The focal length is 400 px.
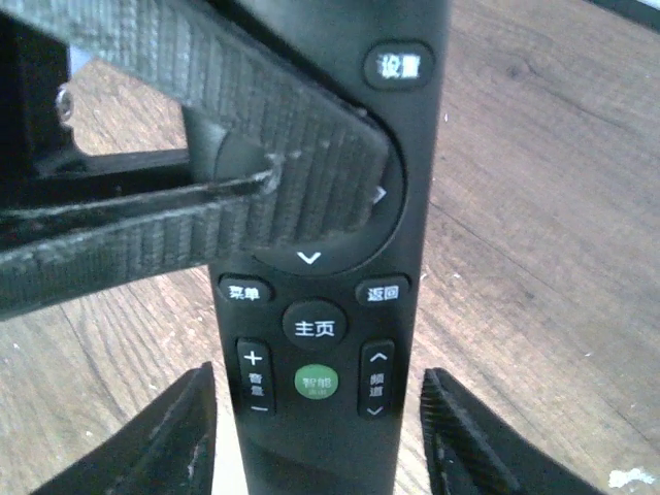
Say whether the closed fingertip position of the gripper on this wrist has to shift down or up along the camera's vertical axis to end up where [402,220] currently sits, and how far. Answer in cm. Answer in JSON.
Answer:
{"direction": "up", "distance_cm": 3.9}

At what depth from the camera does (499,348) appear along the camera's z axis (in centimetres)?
27.3

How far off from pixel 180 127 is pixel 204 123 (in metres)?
0.37

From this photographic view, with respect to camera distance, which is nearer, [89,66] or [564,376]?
[564,376]

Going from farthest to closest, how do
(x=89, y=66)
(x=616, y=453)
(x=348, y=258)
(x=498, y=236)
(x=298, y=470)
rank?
1. (x=89, y=66)
2. (x=498, y=236)
3. (x=616, y=453)
4. (x=298, y=470)
5. (x=348, y=258)

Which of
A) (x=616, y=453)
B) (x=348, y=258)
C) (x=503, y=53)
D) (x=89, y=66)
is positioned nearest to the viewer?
(x=348, y=258)

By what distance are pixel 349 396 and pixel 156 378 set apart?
0.28 metres

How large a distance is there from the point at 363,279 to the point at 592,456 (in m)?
0.26

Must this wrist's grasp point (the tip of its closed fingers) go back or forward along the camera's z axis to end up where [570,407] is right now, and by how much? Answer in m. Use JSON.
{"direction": "forward", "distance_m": 0.158}

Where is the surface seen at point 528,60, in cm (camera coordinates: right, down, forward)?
(17.0, -15.9, 33.8)

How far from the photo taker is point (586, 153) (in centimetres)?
30.3

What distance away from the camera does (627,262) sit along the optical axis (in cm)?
27.3

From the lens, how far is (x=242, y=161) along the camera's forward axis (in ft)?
0.20

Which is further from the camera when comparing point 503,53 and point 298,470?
point 503,53

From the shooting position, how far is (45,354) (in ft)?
1.14

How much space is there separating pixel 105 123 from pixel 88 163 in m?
0.40

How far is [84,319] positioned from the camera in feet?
1.15

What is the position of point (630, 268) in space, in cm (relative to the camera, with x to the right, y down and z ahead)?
(20.6, 1.4, 27.1)

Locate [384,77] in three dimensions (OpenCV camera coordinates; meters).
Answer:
(0.008, -0.024, 0.057)

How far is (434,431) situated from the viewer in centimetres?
8.4

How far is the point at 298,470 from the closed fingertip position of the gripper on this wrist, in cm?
2.2

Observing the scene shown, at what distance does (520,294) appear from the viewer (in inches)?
11.06

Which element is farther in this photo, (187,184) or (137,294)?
(137,294)

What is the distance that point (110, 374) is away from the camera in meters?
0.33

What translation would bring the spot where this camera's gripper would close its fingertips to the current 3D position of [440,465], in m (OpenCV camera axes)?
(0.021, 0.010, -0.014)

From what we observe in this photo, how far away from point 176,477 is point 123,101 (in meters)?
0.45
